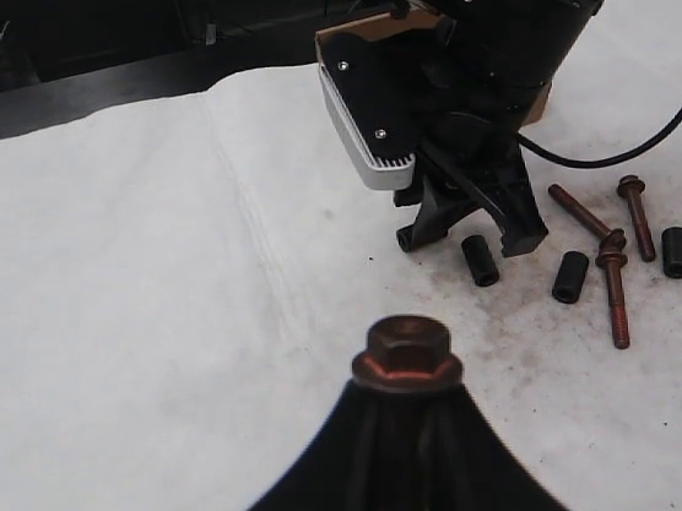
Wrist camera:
Q1. For someone facing the lens head-on, which arm, right or left, could reach the coppery hex-headed metal bolt @ (631,184) without crossing their body?
[A] right [B] left
A1. B

Q2. From which side should air be blown at the white cloth @ (203,262) to move it toward the photo's middle, left or right?
[A] left [B] right
A2. A

Q3. If this photo were flipped upside down, would the rusty bolt @ (407,358) appear below the coppery hex-headed metal bolt @ (631,184)?
[A] no [B] yes
A3. A

Q4. If this image were projected onto a see-through screen, is the white cloth @ (203,262) on the left or right for viewers on the projector's side?
[A] right [B] left
A4. B

Q5. Trading the positions of the coppery hex-headed metal bolt @ (631,184) and the rusty bolt @ (407,358), which of them, the rusty bolt @ (407,358) or the coppery hex-headed metal bolt @ (631,184), moves to the right?
[A] the rusty bolt [B] the coppery hex-headed metal bolt
A5. A

Q6. Using a camera frame where z increases straight out from the lens, is the z value of the coppery hex-headed metal bolt @ (631,184) smaller than that of the rusty bolt @ (407,358)?
[A] no [B] yes
A6. A

